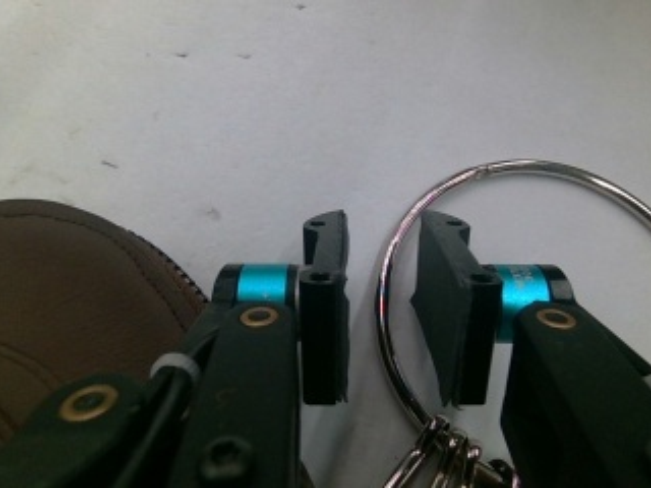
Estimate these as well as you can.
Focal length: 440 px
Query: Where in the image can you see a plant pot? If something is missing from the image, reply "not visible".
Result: not visible
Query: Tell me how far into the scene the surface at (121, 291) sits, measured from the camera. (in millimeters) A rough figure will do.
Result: 83 mm.
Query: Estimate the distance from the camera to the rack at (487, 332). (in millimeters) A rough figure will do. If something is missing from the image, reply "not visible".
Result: not visible
